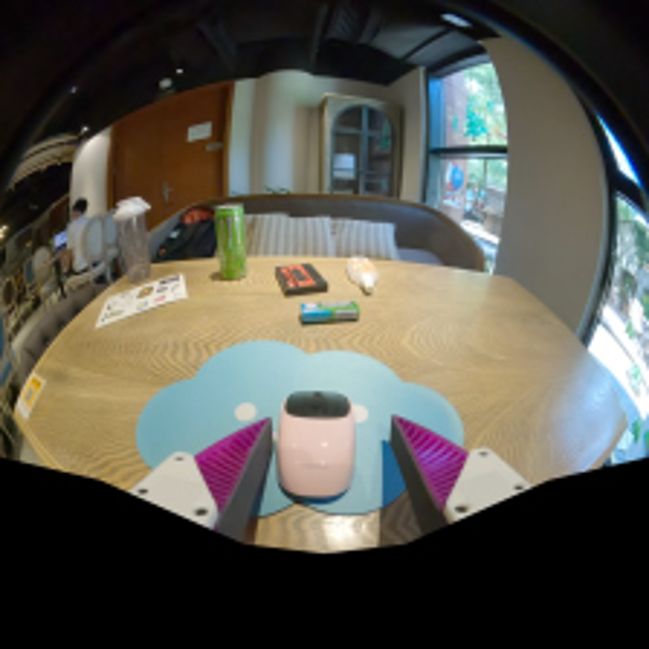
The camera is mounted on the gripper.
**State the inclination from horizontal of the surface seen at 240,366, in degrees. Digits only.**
2

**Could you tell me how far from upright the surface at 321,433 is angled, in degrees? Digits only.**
87

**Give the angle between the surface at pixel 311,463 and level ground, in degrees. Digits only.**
29

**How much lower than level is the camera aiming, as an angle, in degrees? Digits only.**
33

